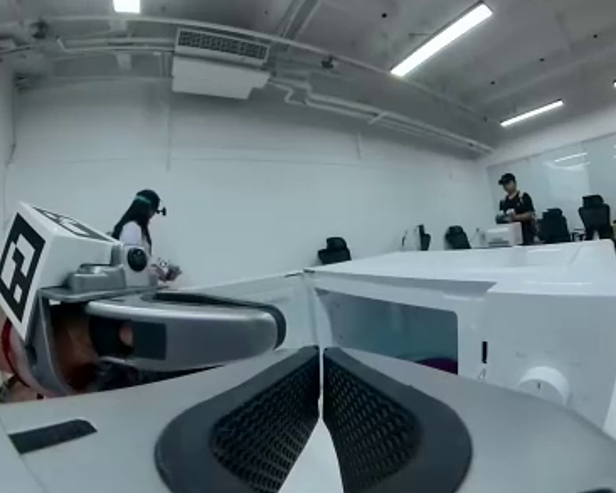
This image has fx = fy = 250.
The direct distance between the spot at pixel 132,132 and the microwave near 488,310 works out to 319 cm.
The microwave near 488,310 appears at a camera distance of 16 cm.
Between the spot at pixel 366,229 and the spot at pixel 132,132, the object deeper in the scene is the spot at pixel 366,229.
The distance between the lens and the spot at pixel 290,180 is 305 cm.
